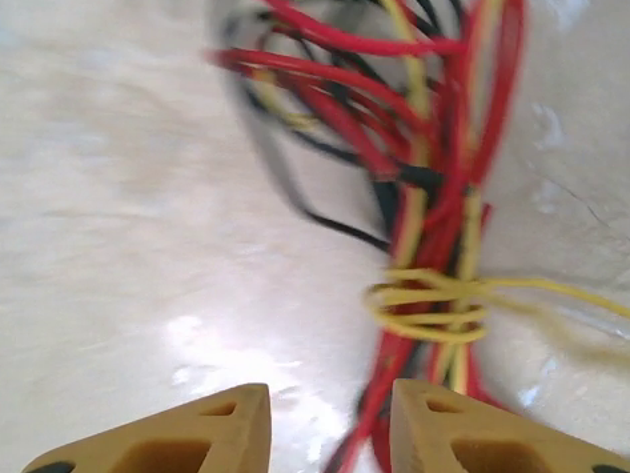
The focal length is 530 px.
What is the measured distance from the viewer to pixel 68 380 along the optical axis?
0.710 feet

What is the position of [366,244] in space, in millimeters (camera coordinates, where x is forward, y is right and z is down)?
(184, 18, 3)

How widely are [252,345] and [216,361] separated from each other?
16 mm

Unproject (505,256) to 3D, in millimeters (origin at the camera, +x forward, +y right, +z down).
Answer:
(173, 64, 7)

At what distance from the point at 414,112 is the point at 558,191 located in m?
0.06

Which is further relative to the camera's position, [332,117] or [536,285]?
[536,285]

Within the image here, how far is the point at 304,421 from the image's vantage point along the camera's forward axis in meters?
0.19

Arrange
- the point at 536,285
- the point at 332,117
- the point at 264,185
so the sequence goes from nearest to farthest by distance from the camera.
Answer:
the point at 332,117, the point at 536,285, the point at 264,185

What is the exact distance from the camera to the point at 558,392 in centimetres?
17.1

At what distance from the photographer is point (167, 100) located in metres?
0.20

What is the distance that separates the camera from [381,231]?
0.18 metres

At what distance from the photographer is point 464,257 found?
0.485ft

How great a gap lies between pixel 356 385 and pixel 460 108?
10.2cm

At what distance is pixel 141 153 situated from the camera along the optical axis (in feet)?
0.67

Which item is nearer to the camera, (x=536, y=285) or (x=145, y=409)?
(x=536, y=285)

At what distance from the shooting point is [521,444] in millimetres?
71

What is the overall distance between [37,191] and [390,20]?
0.15 metres

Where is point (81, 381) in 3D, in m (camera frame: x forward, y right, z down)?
(0.215, -0.094, 0.058)

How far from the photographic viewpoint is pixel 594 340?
0.17m

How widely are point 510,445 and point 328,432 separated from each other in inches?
5.03

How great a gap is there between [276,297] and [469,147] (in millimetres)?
88

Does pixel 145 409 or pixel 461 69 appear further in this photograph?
pixel 145 409

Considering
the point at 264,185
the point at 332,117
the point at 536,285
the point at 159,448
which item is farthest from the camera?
the point at 264,185
